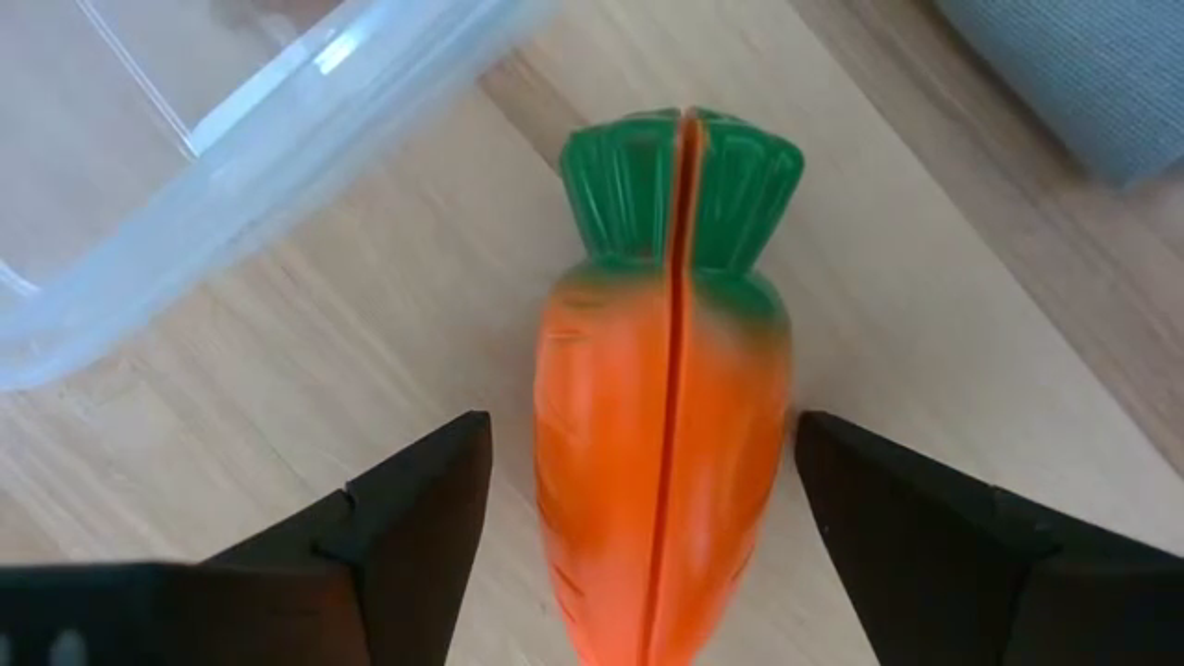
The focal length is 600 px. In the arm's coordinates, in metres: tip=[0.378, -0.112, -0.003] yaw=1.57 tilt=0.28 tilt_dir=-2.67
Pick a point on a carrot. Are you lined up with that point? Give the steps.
Carrot: pixel (663, 339)
Spot straight below the gripper: (652, 443)
Error right in the image ≈ 0.003 m
Error up in the image ≈ 0.021 m
Image right, in the arm's axes = (cos(yaw), sin(yaw)) = (cos(1.57), sin(1.57)) = (0.001, 1.000)
Image up, in the arm's axes = (-sin(yaw), cos(yaw)) = (-1.000, 0.001)
Move = error right × image right + error up × image up = 0.003 × (0.001, 1.000) + 0.021 × (-1.000, 0.001) = (-0.021, 0.003) m
Target = tip + move = (0.378, -0.112) + (-0.021, 0.003) = (0.357, -0.109) m
Distance to move = √((-0.021)² + 0.003²) = 0.021 m
Lined up (within 0.02 m)? 0.021 ≥ 0.02, so no
